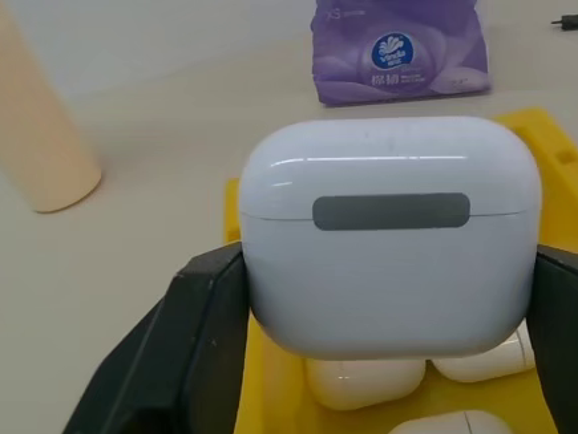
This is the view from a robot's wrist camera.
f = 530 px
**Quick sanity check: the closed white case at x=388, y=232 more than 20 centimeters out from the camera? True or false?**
False.

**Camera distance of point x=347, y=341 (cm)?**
9.0

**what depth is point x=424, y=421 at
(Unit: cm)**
15.3

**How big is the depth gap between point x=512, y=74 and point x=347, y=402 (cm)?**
17.7

